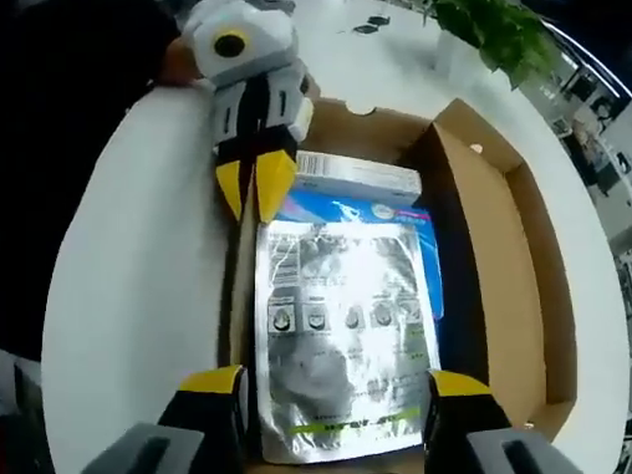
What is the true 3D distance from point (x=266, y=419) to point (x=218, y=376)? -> I get 5.8 centimeters.
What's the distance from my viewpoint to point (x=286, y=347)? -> I'd estimate 14.2 centimeters.
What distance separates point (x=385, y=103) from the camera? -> Its depth is about 37.7 centimeters.
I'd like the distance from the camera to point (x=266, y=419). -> Its depth is about 12.0 centimeters.
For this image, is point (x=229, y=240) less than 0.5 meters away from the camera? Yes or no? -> Yes.
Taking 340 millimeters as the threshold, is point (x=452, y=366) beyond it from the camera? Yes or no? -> No.
